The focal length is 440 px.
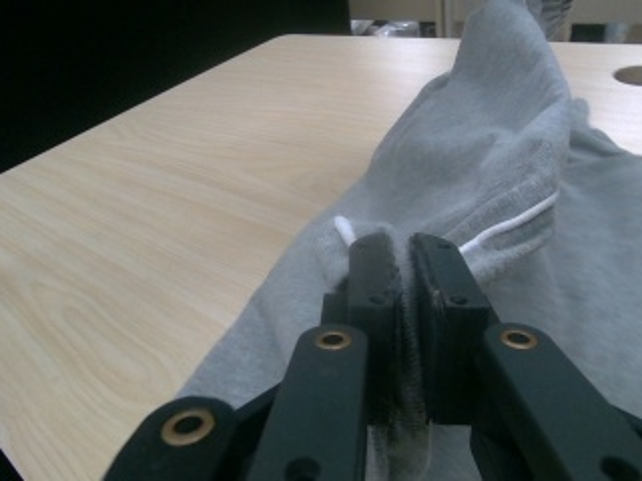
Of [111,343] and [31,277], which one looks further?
[31,277]

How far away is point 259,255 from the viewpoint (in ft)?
0.978

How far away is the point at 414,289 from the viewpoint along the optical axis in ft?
0.300

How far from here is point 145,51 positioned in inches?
24.59

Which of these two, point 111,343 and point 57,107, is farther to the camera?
point 57,107

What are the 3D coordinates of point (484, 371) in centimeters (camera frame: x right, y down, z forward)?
(2.6, 2.1, 6.8)

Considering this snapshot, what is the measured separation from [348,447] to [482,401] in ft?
0.109

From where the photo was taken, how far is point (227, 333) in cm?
23.1

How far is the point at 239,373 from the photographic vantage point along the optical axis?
21.1cm

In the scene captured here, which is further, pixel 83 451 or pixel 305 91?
pixel 305 91

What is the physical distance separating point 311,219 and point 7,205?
0.997 feet

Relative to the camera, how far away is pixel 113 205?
0.387 m

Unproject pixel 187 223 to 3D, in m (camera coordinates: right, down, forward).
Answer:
(-0.101, -0.013, 0.344)

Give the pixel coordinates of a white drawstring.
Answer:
(506, 227)

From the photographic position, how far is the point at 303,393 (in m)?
0.060

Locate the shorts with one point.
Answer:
[536,201]

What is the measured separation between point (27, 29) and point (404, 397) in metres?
0.627

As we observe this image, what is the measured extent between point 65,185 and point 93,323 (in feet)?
0.692

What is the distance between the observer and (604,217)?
0.812 feet
